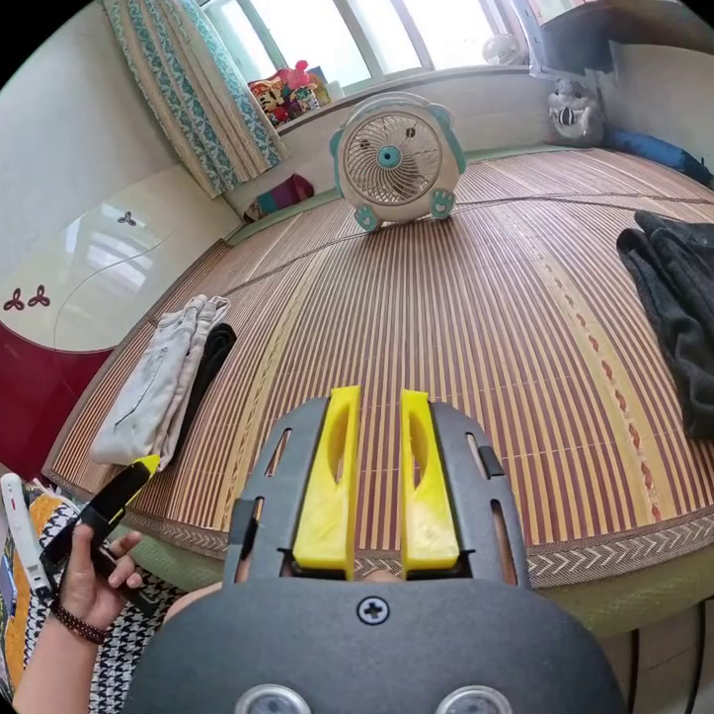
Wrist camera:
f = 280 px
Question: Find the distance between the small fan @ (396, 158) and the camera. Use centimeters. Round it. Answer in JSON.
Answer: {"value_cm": 59}

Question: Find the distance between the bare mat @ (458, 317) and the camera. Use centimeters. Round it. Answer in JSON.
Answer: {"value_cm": 38}

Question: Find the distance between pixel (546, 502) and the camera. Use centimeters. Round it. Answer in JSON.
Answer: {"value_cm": 18}

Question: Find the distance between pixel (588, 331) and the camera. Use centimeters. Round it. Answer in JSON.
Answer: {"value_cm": 27}

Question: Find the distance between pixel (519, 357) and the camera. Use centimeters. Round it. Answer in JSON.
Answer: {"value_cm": 29}

